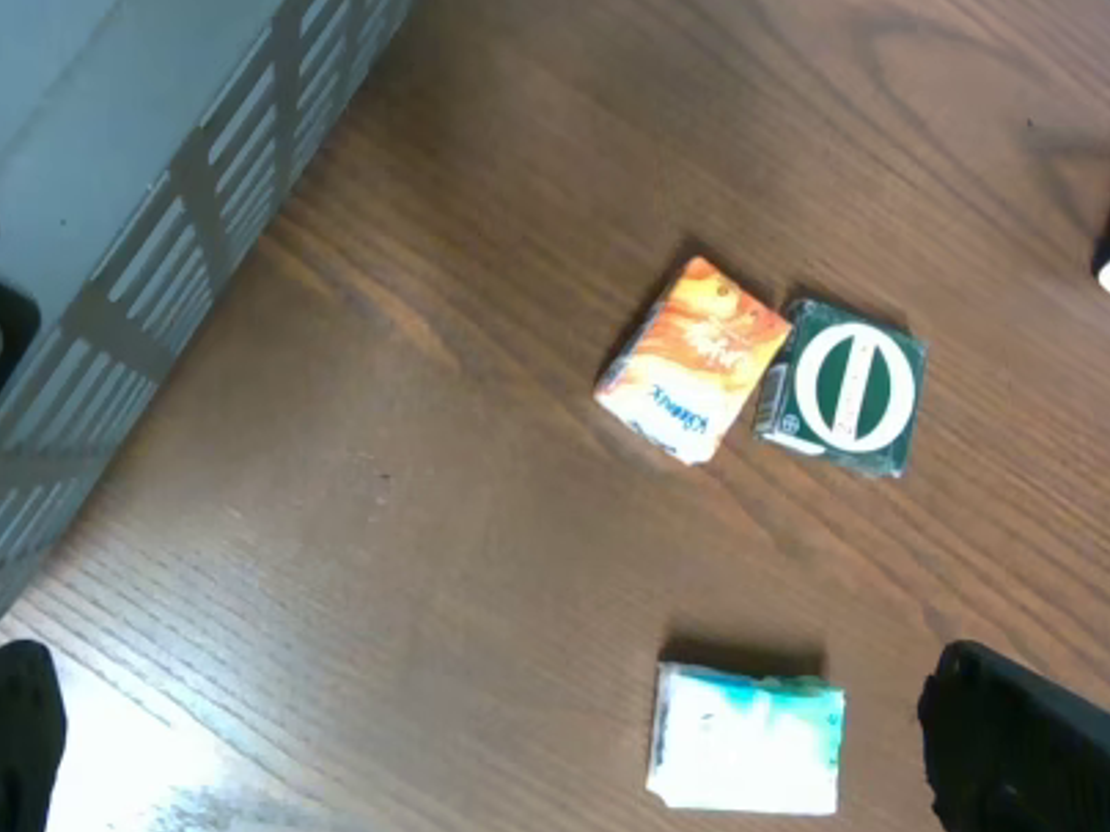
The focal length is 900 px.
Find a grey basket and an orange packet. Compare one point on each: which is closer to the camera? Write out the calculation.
Grey basket: pixel (138, 157), depth ≈ 17.6 cm
Orange packet: pixel (682, 377), depth ≈ 36.9 cm
Depths: 17.6 < 36.9
Answer: grey basket
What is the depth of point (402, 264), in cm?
38.7
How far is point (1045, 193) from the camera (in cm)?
44.7
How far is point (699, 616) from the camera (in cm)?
39.0
